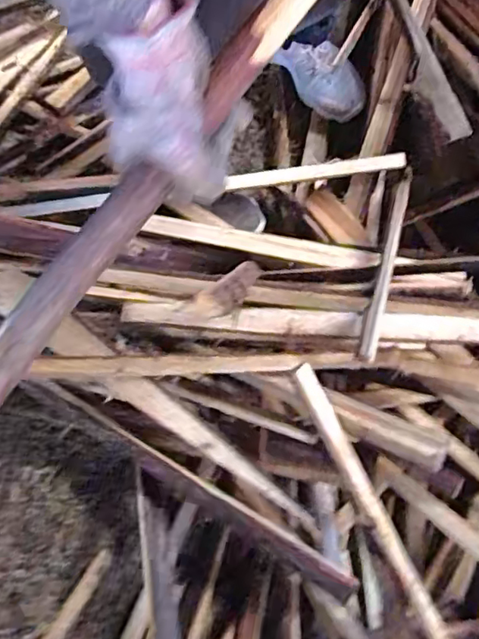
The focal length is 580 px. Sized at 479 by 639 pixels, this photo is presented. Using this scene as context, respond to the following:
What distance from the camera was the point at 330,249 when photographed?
31.34 inches

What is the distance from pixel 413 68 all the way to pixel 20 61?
1.915 feet

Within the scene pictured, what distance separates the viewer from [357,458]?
2.147ft

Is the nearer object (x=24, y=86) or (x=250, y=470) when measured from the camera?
(x=250, y=470)

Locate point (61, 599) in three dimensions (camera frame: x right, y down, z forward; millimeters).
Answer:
(-222, 346, 827)

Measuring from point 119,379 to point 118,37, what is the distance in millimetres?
452

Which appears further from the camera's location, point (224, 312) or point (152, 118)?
point (224, 312)

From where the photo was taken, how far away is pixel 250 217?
0.843 metres

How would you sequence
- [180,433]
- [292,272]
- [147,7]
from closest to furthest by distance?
[147,7] → [180,433] → [292,272]

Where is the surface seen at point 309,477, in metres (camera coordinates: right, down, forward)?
(0.092, 0.196, 0.783)

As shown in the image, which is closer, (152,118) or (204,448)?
(152,118)

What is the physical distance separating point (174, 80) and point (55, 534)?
26.89 inches

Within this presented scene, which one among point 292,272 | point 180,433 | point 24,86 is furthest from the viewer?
point 24,86

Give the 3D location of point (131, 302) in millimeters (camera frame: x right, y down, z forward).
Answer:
(-132, -26, 736)

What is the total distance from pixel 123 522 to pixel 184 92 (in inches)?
24.47

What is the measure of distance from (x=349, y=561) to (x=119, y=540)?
294 millimetres

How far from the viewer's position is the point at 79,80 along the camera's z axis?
853 millimetres

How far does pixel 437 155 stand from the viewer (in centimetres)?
83.3

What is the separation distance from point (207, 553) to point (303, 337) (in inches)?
13.75

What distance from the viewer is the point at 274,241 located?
80.4 centimetres

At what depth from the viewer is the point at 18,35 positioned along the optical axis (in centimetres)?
84.8

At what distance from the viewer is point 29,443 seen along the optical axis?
2.780 feet

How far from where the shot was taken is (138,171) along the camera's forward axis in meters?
0.383
